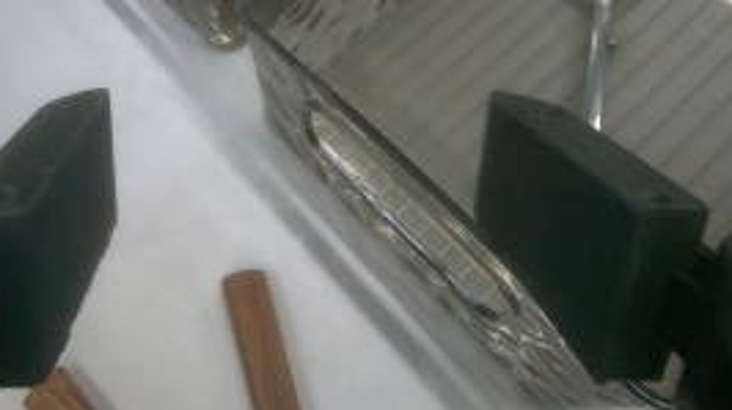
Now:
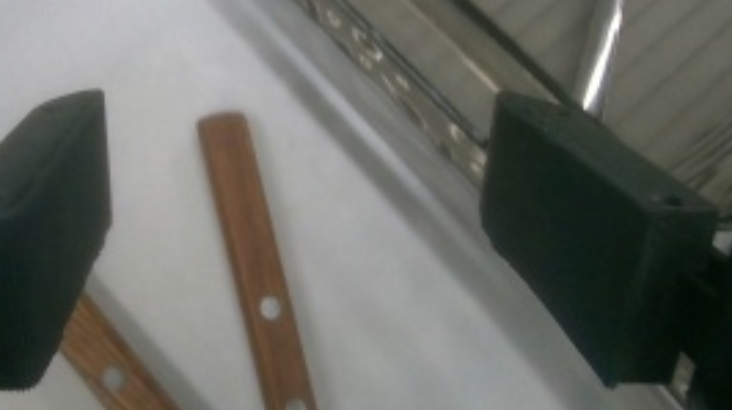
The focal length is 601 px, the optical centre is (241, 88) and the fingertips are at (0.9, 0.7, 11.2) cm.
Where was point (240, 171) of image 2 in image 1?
[262, 326]
